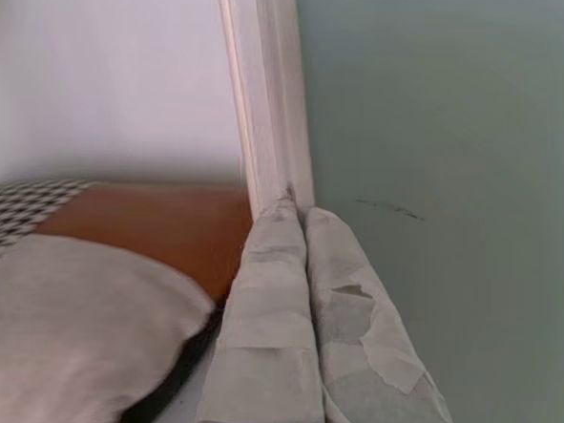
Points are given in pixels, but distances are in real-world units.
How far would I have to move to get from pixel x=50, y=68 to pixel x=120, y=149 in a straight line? 11.9 centimetres.
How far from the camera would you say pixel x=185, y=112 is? 69.7 centimetres.
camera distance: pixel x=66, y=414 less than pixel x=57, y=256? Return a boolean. True
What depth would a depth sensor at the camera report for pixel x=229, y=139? 70.7 centimetres.
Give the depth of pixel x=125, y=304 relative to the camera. 46.6 centimetres.
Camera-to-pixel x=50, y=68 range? 69.4 centimetres.
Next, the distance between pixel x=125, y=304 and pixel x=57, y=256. 9.7 centimetres.
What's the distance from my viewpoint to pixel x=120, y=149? 73.7 centimetres.
